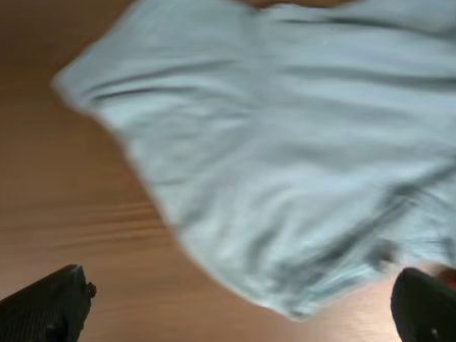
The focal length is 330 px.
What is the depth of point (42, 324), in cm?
7.4
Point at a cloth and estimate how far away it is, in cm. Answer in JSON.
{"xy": [341, 133], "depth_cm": 32.9}
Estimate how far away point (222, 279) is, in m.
0.326
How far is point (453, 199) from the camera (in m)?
0.323
